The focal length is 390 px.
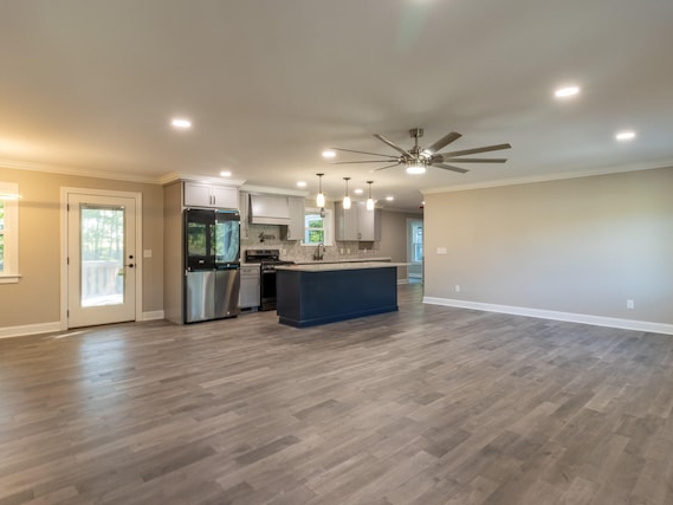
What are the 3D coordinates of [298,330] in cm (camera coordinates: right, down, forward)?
(-55, 114, 571)

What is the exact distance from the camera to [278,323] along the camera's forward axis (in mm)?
6263

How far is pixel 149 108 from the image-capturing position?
10.8ft

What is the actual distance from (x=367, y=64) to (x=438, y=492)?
8.24 feet

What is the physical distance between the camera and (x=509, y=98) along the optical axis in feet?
10.0

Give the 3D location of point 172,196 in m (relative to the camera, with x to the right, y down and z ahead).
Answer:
(-2.71, -0.92, 6.51)

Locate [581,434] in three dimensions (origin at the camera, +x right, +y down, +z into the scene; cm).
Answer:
(165, 122, 261)

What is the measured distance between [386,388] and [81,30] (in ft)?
10.7

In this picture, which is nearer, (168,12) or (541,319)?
(168,12)

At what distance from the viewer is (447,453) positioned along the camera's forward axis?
239 centimetres

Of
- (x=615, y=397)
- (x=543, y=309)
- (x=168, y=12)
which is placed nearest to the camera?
(x=168, y=12)

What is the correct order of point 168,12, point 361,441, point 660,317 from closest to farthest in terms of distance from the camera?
point 168,12
point 361,441
point 660,317

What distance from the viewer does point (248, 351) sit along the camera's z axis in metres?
4.62

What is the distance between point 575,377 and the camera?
369 cm

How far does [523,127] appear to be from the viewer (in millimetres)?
3787

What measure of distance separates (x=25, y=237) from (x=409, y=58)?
18.8 feet

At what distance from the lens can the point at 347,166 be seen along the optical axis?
18.3 feet

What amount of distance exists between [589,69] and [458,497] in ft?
8.92

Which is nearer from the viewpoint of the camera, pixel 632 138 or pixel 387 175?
pixel 632 138

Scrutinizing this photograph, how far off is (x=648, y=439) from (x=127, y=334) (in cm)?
584

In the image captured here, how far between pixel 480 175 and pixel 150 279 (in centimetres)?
578

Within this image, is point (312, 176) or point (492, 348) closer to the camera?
point (492, 348)

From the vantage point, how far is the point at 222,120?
11.9 feet
